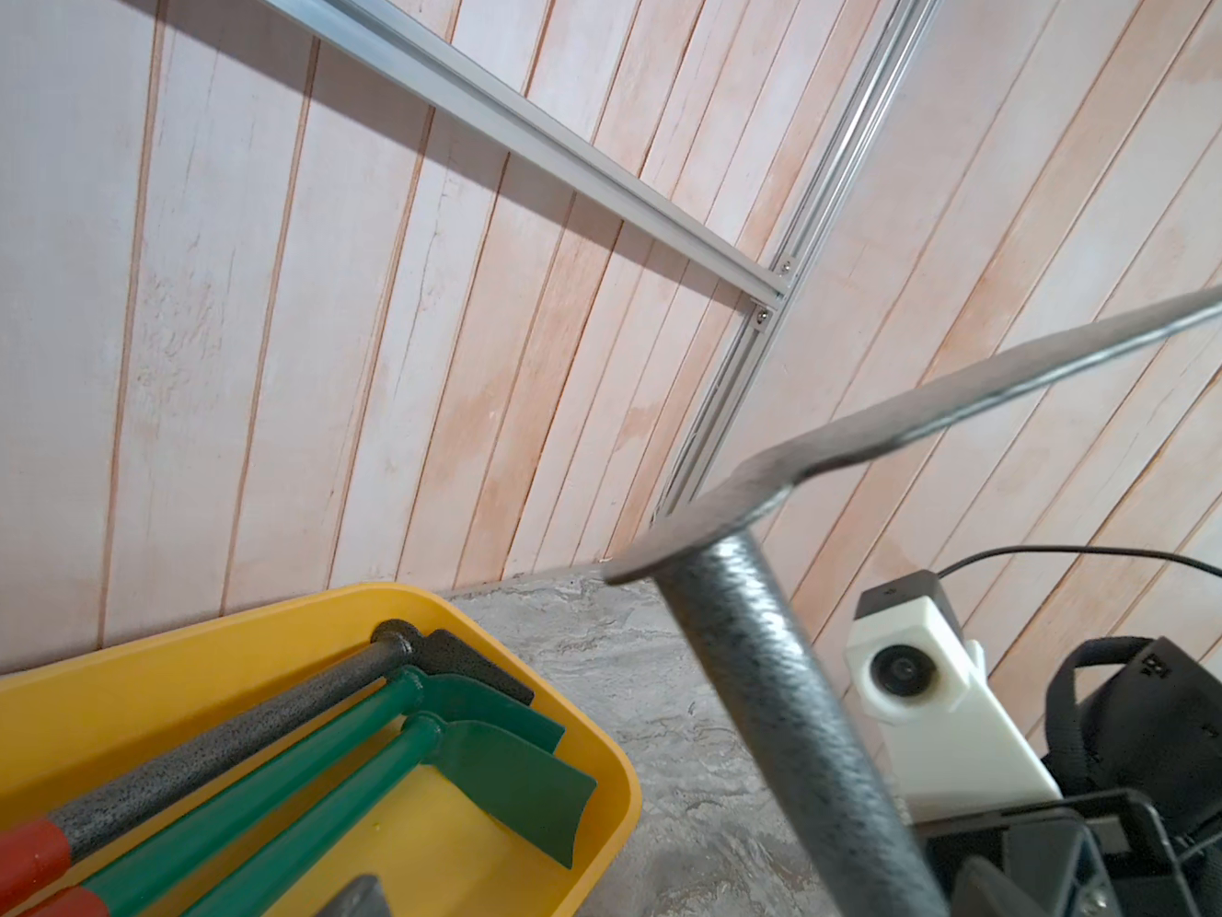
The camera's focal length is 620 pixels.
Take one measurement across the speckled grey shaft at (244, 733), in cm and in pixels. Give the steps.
Actual size ~ 20.7 cm
Endpoints: (65, 835), (408, 641)
Size in pixels = sqrt((408 - 65)**2 + (835 - 641)**2) = 394 px
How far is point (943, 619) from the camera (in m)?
0.197
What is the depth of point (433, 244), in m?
0.440
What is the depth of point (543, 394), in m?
0.593
